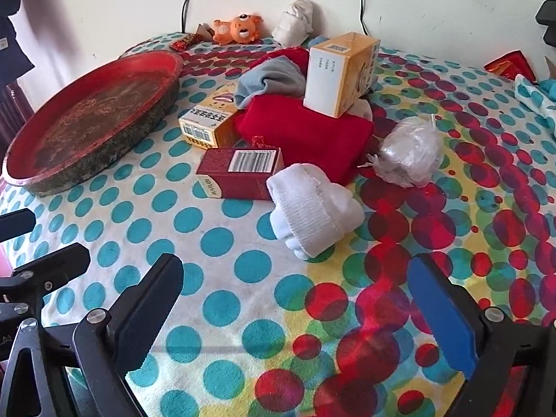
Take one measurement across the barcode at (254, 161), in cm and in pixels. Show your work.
True span ~ 3.2 cm
Edges: (231, 161), (274, 161)
Span in pixels = 274 - 231 = 43 px
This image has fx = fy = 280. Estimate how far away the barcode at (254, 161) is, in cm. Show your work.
Distance from the camera = focal length * true span / span in pixels = 280 * 3.2 / 43 = 20.8 cm
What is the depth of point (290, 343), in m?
0.139
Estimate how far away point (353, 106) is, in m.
0.230
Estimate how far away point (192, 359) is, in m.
0.131
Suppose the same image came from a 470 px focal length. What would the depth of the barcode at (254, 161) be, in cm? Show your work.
Distance from the camera = focal length * true span / span in pixels = 470 * 3.2 / 43 = 35.0 cm
